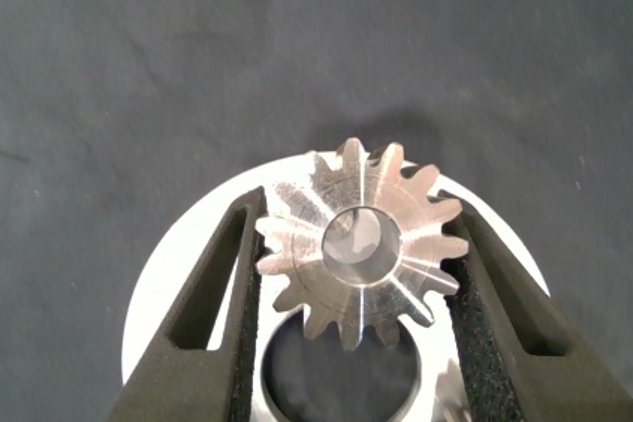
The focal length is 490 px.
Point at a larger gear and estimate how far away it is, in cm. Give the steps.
Pixel: (340, 259)
Endpoints: (308, 307), (429, 165)
Size in pixels = sqrt((429 - 308)^2 + (307 - 165)^2) = 187 px
Actual size ≈ 3.8 cm
Depth = focal length * actual size / size in pixels = 490 * 3.8 / 187 = 10.0 cm
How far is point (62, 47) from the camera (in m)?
0.150
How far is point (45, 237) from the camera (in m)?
0.156
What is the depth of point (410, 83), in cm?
15.0
